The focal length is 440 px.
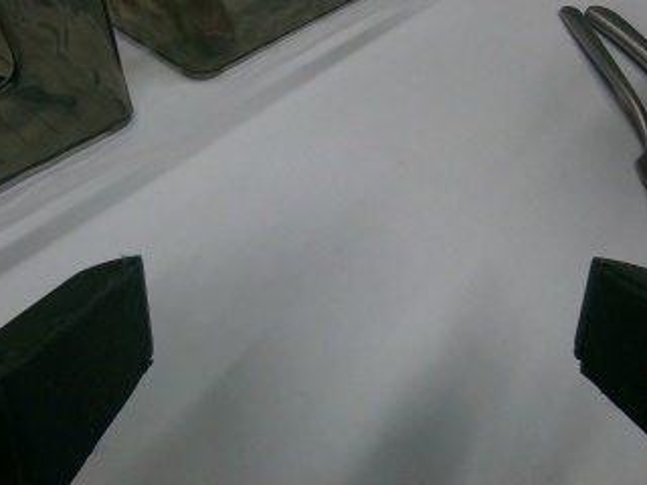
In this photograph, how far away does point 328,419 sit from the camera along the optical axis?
0.117 m

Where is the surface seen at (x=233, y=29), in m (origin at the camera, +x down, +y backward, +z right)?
(-0.093, -0.190, -0.039)

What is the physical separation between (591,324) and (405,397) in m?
0.059

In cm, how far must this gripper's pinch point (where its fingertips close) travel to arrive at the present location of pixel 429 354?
3.8

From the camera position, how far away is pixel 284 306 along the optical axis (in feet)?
0.444

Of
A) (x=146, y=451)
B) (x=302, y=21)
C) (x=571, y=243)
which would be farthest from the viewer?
(x=302, y=21)

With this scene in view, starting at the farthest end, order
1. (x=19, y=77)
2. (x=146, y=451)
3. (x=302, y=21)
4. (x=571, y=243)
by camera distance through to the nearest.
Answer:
(x=302, y=21) → (x=571, y=243) → (x=19, y=77) → (x=146, y=451)

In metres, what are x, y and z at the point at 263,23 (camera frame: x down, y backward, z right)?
(-0.101, -0.202, -0.028)

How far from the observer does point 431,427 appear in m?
0.118

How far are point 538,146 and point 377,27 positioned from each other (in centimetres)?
10.9

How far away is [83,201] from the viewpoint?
5.94 inches

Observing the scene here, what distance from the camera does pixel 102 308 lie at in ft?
0.234

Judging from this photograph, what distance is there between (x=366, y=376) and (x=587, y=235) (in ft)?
0.342

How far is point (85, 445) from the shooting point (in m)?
0.068

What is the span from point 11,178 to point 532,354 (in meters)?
0.181

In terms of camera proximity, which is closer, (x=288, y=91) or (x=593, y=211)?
(x=593, y=211)

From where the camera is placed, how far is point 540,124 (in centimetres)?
20.2

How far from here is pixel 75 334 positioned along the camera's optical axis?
65mm

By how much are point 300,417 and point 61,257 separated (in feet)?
0.293

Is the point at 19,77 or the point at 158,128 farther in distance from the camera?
the point at 158,128

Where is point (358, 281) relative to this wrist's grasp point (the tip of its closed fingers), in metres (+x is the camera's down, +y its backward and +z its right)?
(0.005, -0.029, 0.002)

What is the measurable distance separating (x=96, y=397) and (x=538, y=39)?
27.7 centimetres

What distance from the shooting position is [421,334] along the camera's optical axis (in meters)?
0.134

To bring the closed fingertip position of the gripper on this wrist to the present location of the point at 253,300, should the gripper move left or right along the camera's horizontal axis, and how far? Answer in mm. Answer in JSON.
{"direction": "left", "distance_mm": 31}

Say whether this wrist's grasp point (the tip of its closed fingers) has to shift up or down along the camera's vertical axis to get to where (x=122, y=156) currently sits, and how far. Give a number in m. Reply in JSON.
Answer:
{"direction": "up", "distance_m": 0.040}

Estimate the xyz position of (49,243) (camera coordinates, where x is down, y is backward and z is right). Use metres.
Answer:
(0.000, -0.140, -0.088)

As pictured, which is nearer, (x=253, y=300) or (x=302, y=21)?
(x=253, y=300)
